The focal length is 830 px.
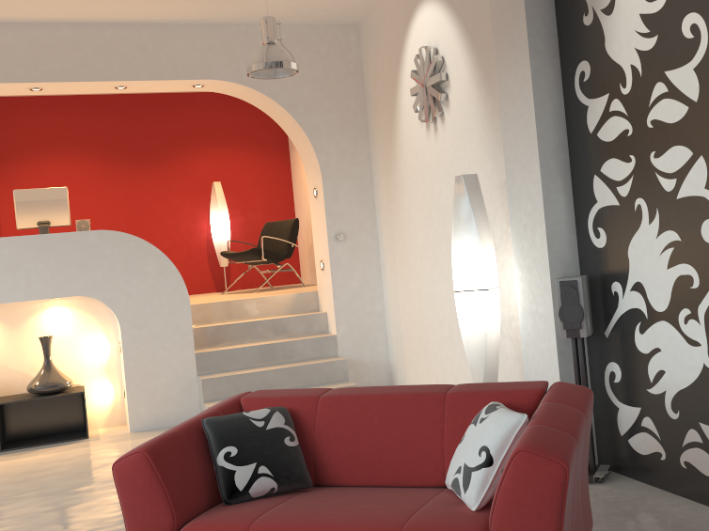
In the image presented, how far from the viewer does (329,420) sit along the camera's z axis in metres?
3.71

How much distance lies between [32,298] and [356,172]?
304cm

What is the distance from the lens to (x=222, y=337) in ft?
25.2

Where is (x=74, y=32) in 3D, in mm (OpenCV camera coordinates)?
(-2363, -1973, 7061)

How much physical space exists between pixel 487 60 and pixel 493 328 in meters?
1.81

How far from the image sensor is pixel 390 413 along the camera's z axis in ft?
11.9

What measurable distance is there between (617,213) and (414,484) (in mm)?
1876

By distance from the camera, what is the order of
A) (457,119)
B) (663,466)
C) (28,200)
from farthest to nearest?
(28,200) > (457,119) > (663,466)

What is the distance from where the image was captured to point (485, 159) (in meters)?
5.73

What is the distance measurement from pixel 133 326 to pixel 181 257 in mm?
3162

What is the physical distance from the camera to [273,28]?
601 cm

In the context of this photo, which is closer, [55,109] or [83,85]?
[83,85]

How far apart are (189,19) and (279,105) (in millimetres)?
1084

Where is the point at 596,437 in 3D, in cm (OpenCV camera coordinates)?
(139, 99, 479)

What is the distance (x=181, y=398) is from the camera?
7315 millimetres

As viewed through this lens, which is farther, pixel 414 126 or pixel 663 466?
pixel 414 126

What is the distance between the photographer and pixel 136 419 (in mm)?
7194

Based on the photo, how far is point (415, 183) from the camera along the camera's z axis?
694 cm

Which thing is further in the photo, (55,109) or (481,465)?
(55,109)

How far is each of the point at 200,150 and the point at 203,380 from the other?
4081 millimetres

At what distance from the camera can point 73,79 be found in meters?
7.06

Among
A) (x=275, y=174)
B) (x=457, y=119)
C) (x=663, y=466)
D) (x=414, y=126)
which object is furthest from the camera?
(x=275, y=174)

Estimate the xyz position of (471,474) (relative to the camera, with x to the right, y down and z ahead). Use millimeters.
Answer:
(432, 768, 3086)
